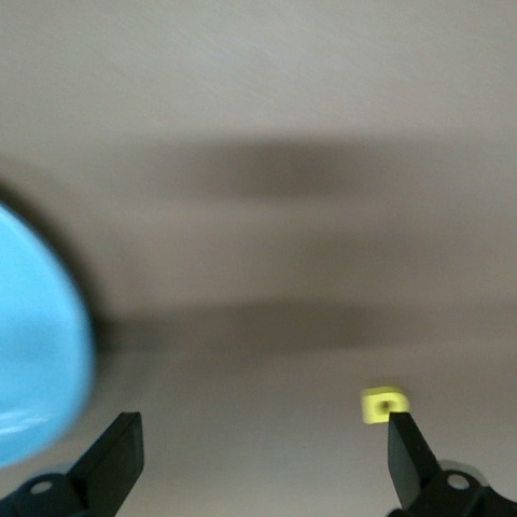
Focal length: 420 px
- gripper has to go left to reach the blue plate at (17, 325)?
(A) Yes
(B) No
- A
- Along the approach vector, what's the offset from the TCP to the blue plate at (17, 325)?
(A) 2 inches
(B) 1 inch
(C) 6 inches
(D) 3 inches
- D
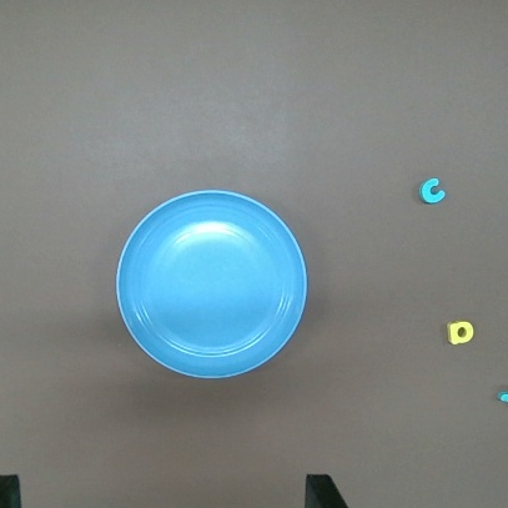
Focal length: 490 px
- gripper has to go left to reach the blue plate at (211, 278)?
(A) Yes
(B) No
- B
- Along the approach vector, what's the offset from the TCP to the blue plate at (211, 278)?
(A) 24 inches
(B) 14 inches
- B
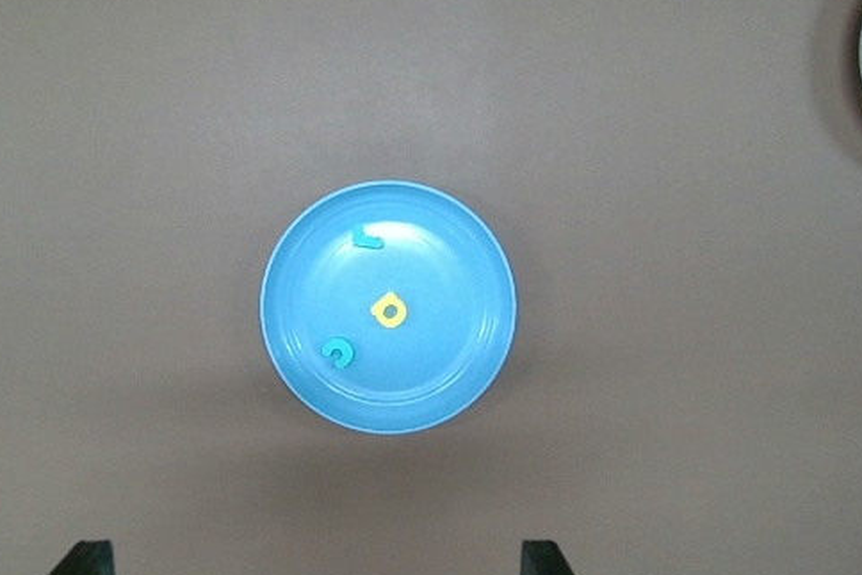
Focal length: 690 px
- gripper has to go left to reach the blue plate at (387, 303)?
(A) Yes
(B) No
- B
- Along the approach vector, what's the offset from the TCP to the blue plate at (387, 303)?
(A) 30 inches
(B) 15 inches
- B
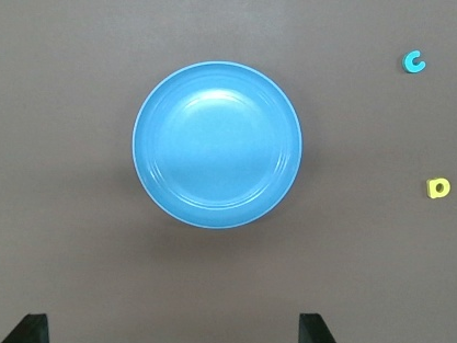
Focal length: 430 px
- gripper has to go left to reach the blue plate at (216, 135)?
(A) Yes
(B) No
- B
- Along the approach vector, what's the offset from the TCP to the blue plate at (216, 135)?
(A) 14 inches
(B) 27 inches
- A
